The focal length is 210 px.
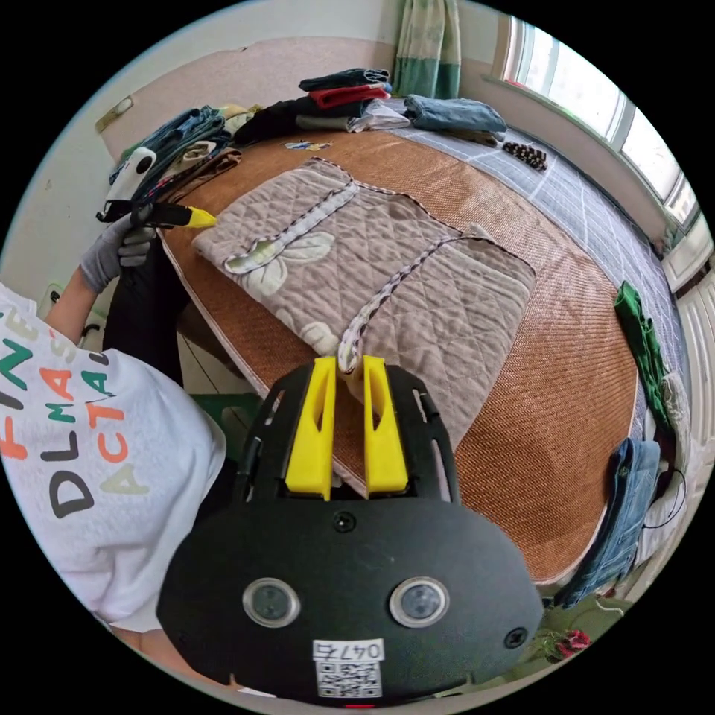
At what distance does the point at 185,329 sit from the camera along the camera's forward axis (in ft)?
1.625

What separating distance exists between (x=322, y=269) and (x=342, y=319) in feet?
0.240

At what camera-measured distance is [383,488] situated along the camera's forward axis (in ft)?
0.199

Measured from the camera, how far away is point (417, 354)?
0.197m

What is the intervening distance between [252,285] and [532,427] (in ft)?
1.258

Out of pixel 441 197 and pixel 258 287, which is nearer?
pixel 258 287

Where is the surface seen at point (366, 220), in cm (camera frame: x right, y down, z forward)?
(0.8, -20.9, 26.3)

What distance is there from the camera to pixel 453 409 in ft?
0.578

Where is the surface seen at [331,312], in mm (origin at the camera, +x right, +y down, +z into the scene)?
(-31, -56, 218)

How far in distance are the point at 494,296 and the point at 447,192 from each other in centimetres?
28.4

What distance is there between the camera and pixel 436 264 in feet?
0.774

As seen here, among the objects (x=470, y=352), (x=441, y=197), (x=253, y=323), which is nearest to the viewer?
(x=470, y=352)

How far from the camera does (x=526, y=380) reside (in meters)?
0.216

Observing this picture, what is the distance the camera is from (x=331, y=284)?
22.9 cm

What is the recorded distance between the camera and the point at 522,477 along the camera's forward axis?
0.609ft

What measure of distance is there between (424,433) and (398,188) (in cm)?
43.2

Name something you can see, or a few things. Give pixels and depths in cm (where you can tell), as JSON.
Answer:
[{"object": "woven brown mat", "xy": [551, 417]}, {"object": "patterned pillowcase", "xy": [387, 275], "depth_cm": 23.8}, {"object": "green cloth", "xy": [633, 320]}]
